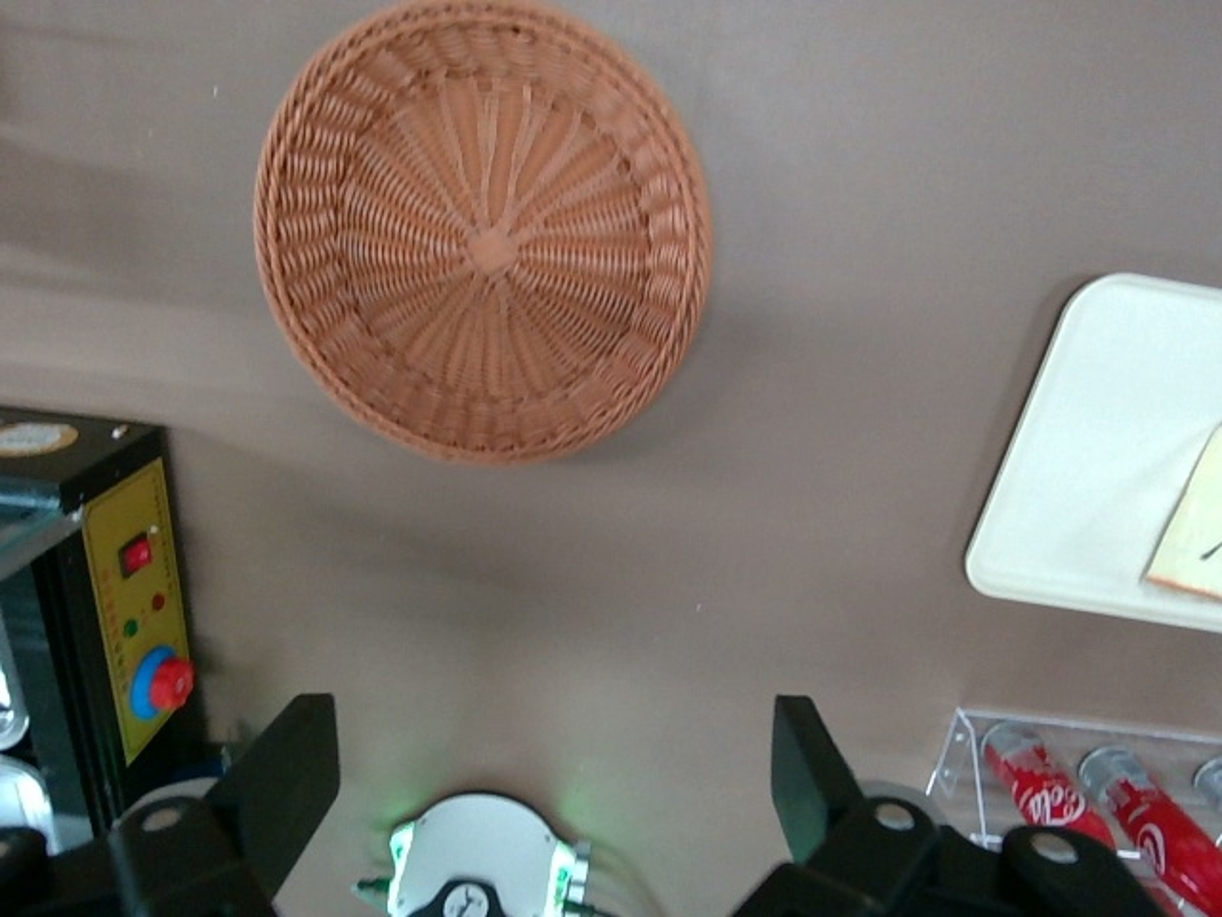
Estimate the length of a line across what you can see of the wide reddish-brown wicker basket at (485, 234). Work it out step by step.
Actual size ≈ 29.2 cm
Edge pixels: (256, 232), (711, 232)
Apparent size = 711 - 256 = 455 px
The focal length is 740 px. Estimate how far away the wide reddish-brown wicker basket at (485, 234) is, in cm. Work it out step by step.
Depth = focal length · actual size / apparent size = 740 · 29.2 / 455 = 47.5 cm
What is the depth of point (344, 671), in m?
0.679
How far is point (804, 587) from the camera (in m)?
0.627
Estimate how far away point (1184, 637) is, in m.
0.633
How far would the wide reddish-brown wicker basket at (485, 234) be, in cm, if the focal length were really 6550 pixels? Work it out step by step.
Depth = focal length · actual size / apparent size = 6550 · 29.2 / 455 = 420.4 cm
